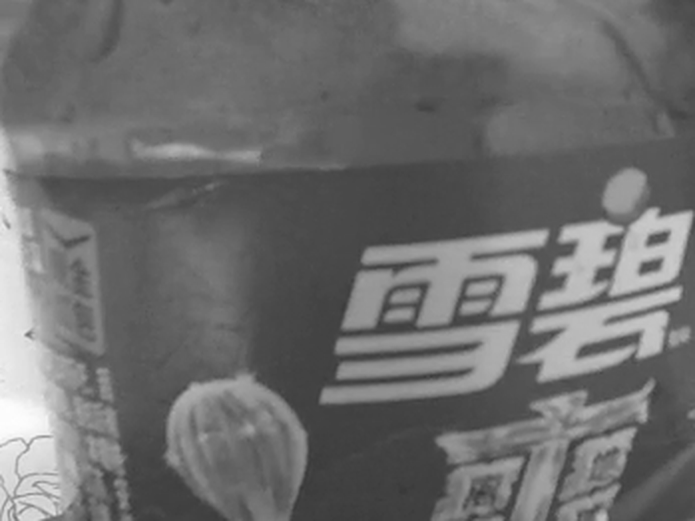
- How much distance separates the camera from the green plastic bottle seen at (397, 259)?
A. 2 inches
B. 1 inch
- A
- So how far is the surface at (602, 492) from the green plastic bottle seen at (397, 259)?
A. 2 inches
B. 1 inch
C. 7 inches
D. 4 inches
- B
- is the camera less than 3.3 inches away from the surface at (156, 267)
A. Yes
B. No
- A
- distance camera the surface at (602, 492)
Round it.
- 2 inches
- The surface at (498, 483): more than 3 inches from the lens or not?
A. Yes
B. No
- B
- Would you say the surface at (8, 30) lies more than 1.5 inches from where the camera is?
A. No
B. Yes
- B
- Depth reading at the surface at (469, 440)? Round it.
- 2 inches
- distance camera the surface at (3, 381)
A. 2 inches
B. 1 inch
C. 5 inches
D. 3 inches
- C
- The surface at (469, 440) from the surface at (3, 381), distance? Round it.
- 3 inches
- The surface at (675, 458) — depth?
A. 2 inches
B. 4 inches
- A
